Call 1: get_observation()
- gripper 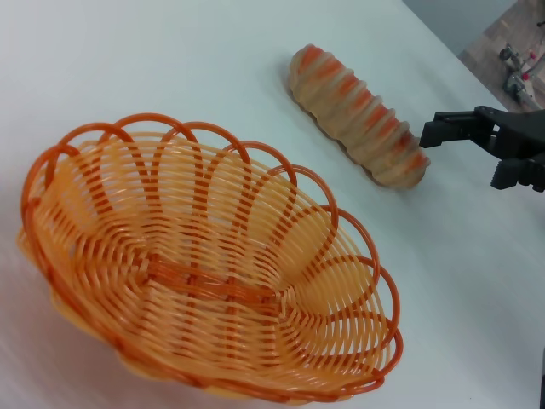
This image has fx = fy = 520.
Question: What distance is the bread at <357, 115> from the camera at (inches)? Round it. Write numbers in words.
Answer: fifteen inches

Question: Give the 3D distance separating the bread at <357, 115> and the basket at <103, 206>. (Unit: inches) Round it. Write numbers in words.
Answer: nine inches

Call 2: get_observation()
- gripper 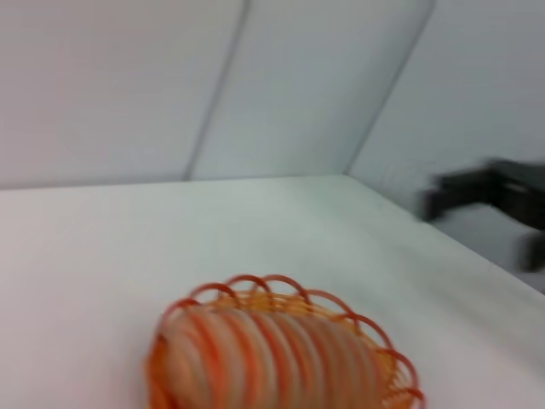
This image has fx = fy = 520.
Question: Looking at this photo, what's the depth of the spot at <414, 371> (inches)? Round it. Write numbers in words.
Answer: fourteen inches

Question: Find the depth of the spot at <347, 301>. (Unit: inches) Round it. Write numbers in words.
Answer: eighteen inches

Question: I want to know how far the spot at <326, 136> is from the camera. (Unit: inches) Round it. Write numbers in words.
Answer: twenty-nine inches

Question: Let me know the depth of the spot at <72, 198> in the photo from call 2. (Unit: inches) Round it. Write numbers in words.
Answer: sixteen inches

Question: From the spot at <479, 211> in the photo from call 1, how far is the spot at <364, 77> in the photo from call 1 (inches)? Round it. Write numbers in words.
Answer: seven inches

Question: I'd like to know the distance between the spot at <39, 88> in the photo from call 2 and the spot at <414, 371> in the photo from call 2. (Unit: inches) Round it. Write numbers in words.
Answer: thirteen inches

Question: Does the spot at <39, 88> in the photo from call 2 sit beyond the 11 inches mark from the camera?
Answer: yes

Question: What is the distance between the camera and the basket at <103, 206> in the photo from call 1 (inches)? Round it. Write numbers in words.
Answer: nine inches

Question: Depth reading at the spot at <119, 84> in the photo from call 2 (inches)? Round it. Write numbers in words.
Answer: seventeen inches

